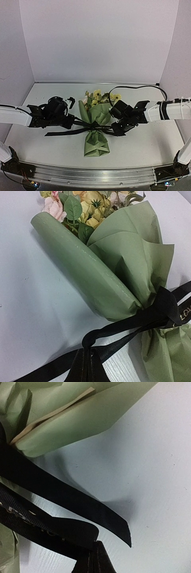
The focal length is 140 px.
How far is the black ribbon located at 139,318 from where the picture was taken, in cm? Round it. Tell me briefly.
Its depth is about 14cm.

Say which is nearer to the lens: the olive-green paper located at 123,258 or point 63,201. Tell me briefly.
The olive-green paper located at 123,258, I think.

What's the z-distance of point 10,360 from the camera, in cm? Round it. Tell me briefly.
The depth is 16cm.

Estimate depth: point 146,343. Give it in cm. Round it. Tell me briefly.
About 17cm from the camera.

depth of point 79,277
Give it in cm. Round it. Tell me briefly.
Point 79,277 sits about 17cm away.

